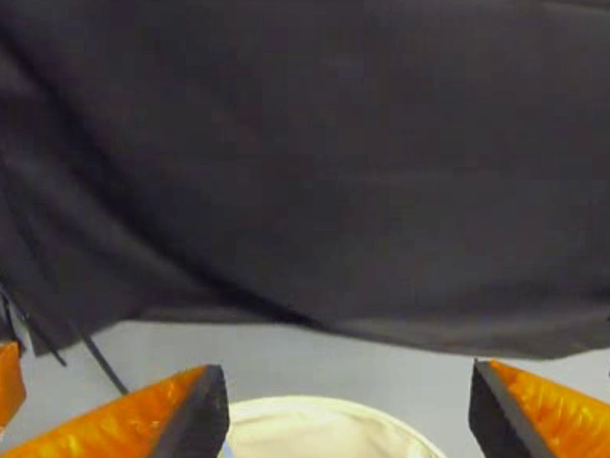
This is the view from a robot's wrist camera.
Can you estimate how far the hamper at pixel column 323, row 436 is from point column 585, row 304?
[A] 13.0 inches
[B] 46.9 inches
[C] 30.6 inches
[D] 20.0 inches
[C] 30.6 inches

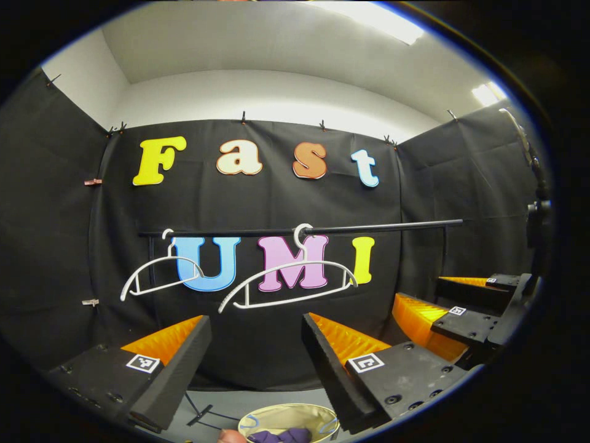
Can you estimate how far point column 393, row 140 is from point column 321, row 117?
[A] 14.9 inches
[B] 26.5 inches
[B] 26.5 inches

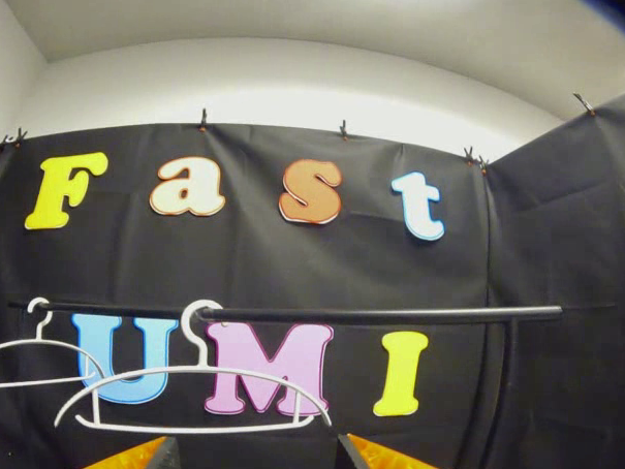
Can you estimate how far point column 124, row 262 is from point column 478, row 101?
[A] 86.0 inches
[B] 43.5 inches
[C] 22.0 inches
[A] 86.0 inches

